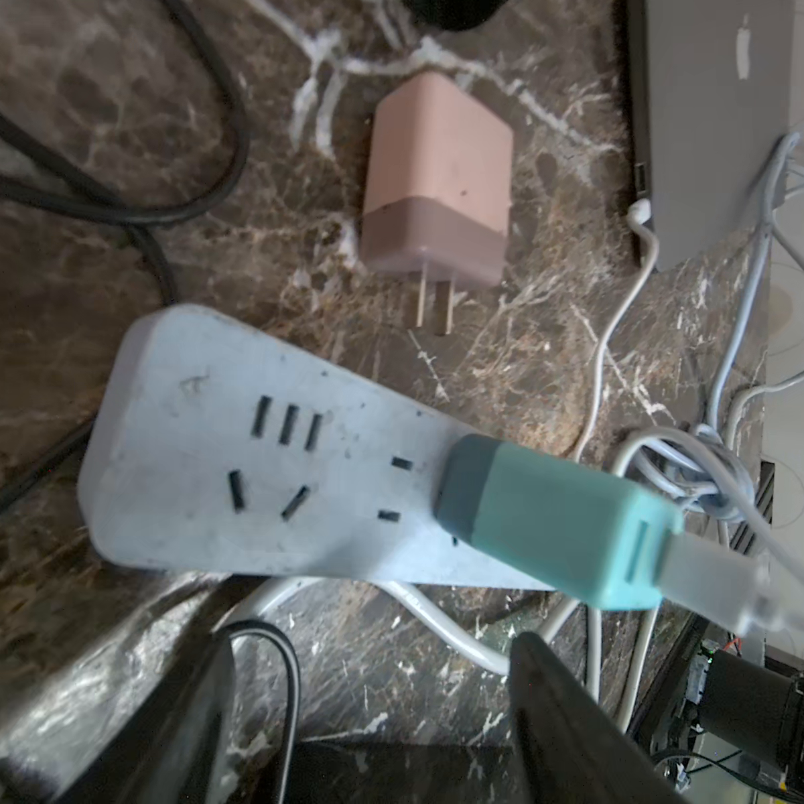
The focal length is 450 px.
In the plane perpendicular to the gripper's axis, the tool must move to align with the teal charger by 43 mm right and 24 mm up.
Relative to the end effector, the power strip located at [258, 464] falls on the left.
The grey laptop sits 359 mm from the gripper's fingertips.
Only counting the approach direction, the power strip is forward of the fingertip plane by 12 mm.
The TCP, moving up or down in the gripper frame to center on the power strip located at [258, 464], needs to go 37 mm up.
